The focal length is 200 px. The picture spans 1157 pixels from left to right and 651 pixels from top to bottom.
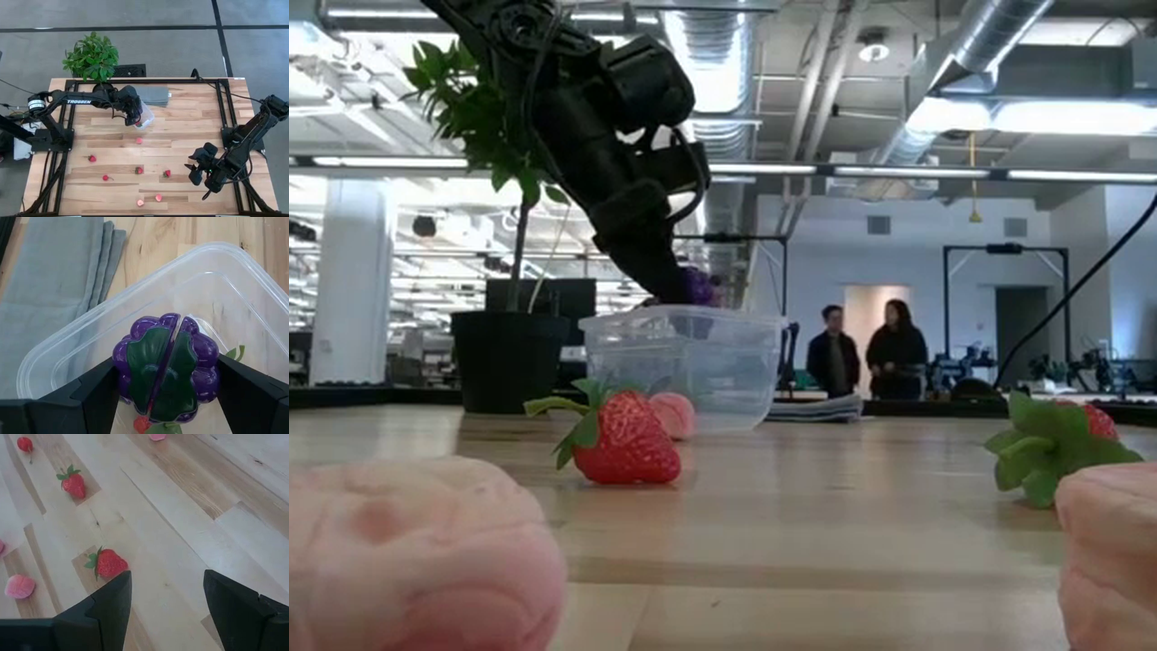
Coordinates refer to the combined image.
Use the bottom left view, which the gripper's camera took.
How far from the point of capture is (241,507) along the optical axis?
0.236m

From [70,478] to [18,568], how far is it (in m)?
0.147

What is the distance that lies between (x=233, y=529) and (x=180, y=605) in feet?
0.353

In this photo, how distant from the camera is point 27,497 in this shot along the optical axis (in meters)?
0.331

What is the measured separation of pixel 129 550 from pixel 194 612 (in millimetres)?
105

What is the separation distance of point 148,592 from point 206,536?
0.094m

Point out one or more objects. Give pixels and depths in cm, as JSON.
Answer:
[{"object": "strawberry", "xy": [110, 562], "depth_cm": 22.3}]

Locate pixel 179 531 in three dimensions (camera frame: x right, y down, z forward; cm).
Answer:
(4.3, -1.4, 24.3)

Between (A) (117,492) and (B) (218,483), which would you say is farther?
(A) (117,492)

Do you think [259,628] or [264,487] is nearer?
[259,628]

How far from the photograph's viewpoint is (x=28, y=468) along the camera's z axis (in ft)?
1.186

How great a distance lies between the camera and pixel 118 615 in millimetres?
76

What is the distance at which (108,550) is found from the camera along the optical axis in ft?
0.753

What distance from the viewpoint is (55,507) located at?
30.7 cm

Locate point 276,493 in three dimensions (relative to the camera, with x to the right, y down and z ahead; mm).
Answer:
(161, -59, 232)

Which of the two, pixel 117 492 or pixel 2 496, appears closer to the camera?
pixel 117 492

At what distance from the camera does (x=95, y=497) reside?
0.973ft

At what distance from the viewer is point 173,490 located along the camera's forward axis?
0.881 ft
